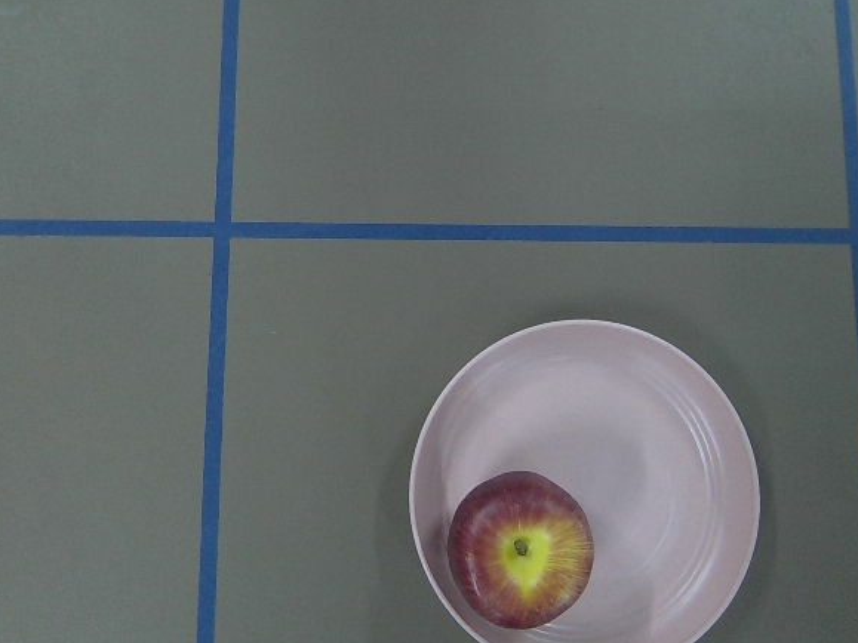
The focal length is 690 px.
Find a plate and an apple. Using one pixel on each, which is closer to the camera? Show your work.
Plate: at (594, 405), depth ≈ 41.8 cm
Apple: at (519, 534), depth ≈ 34.6 cm
Compare the depths: 34.6 < 41.8
Closer: apple
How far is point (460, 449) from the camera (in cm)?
41.0
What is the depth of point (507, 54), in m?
0.45
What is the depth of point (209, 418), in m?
0.42
